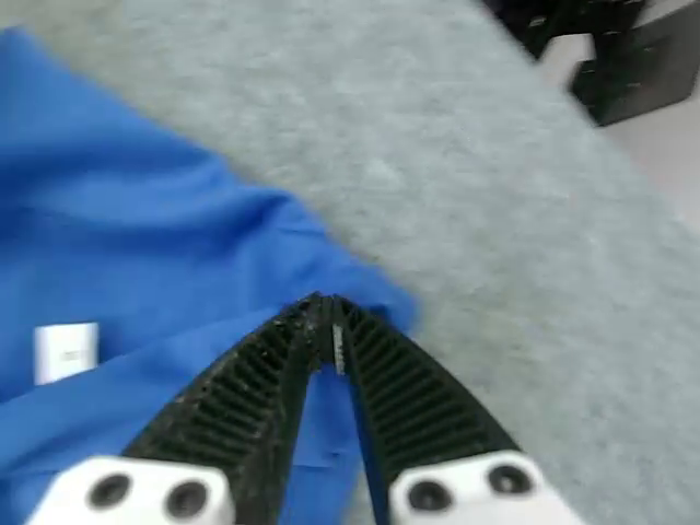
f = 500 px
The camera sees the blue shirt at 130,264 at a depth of 19.1 centimeters.
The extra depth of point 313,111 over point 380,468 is 14.4 centimeters.
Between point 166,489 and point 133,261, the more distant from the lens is point 133,261.
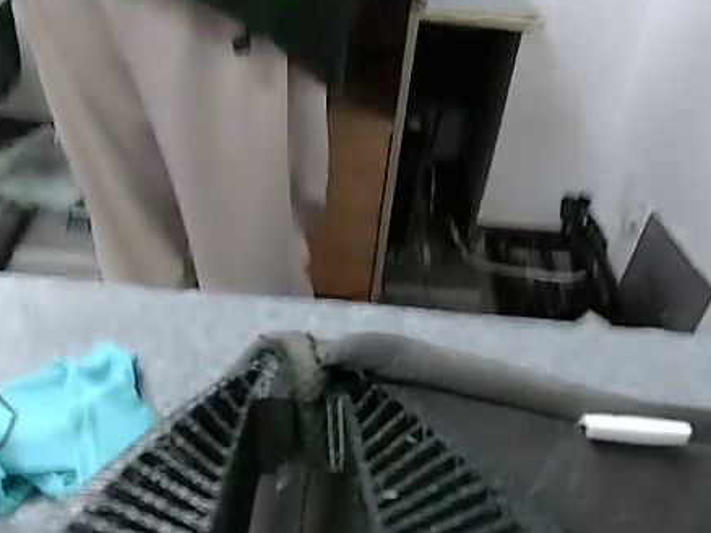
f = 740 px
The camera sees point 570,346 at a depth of 61.8 centimeters.
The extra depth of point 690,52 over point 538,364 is 60.3 centimeters.
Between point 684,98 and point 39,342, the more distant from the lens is point 684,98.
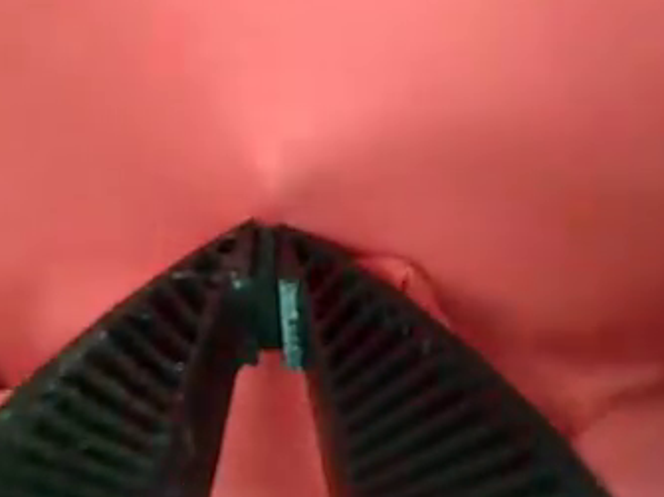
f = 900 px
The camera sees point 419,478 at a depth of 9.2 centimeters.
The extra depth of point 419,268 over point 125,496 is 4.5 centimeters.
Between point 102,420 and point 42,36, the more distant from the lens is point 42,36.
